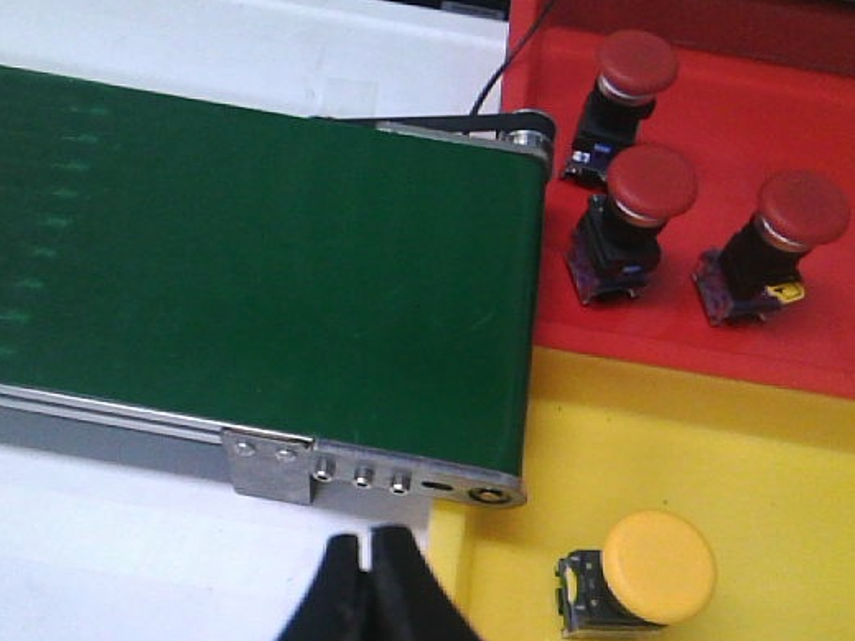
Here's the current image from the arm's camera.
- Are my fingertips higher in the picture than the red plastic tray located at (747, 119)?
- no
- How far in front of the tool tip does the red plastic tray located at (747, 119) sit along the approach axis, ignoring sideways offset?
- 0.389 metres
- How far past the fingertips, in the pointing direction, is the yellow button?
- 0.134 metres
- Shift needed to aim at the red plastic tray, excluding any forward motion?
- 0.213 metres right, 0.043 metres up
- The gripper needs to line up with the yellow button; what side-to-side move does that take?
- 0.094 metres right
